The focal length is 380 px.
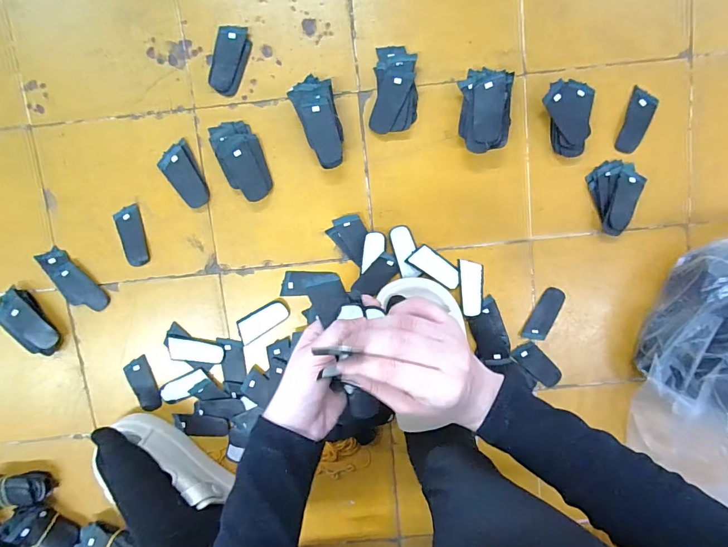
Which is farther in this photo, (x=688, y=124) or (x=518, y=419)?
(x=688, y=124)

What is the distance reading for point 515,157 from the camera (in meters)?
0.476

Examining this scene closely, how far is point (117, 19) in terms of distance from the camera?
1.436 feet

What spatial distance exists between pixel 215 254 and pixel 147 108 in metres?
0.187

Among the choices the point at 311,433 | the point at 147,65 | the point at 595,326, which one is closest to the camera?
the point at 311,433

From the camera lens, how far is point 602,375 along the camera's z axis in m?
0.516

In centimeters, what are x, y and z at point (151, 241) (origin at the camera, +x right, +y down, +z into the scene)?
(-26.6, -4.0, 47.9)

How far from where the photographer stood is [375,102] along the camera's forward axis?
45.8cm

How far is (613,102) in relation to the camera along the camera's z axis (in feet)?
1.510

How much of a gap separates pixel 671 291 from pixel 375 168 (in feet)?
1.284

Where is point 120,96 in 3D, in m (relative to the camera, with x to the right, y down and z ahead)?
(-0.286, -0.208, 0.452)

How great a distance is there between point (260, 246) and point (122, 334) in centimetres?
21.3

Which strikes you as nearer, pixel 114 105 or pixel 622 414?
pixel 114 105

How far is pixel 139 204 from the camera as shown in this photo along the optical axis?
1.544ft

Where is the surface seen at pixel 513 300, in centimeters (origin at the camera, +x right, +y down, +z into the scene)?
(19.4, 3.5, 49.7)

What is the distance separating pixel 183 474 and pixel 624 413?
569 mm

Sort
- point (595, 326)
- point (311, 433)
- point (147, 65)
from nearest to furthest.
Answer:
point (311, 433) → point (147, 65) → point (595, 326)

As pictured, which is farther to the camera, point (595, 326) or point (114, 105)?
point (595, 326)

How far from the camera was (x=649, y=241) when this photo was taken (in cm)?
48.7

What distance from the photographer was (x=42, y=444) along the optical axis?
0.517 meters

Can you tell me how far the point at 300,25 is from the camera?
0.448m

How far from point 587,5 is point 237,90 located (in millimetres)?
423

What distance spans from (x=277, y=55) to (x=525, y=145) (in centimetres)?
31.8
